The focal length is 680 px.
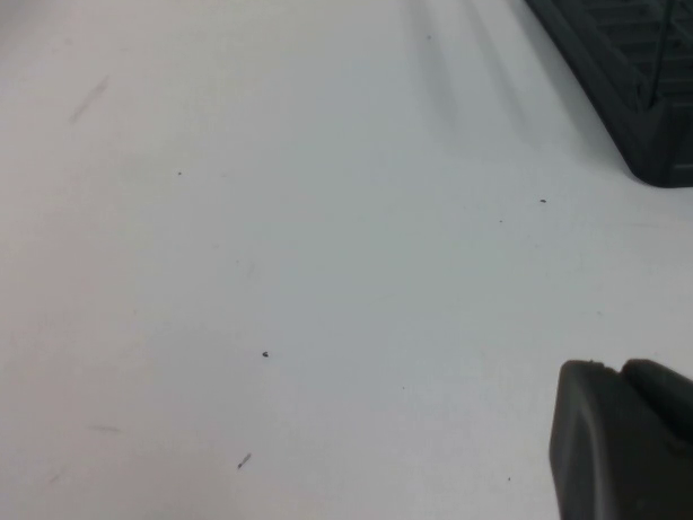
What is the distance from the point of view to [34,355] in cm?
26.5

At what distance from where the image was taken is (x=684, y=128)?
0.281 meters

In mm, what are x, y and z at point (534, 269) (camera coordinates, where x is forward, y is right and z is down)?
(269, 74, 4)

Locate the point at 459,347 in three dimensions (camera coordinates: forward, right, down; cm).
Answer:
(24.2, 4.0, 3.1)

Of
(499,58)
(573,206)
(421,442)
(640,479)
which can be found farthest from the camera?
(499,58)

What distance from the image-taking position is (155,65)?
1.540 feet

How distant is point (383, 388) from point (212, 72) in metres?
0.292

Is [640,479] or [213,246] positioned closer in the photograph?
[640,479]

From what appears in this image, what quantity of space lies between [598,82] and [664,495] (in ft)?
1.038

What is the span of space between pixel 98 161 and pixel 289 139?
105 millimetres

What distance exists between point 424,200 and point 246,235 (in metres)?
0.082

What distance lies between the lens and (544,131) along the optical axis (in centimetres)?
34.6

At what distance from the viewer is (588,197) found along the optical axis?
301mm

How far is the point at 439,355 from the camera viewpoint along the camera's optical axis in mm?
240

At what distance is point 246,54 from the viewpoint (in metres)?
0.467

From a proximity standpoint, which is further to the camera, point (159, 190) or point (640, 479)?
point (159, 190)

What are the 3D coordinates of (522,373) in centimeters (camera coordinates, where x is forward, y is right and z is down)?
(23.1, 5.9, 3.8)

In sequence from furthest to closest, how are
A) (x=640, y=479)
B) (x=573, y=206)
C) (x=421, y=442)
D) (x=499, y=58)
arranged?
(x=499, y=58), (x=573, y=206), (x=421, y=442), (x=640, y=479)

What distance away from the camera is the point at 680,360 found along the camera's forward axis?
0.746 ft

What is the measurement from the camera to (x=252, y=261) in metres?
0.293

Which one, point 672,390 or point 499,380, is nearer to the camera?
point 672,390

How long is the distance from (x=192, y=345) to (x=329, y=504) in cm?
8.8

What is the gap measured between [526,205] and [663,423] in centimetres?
21.9
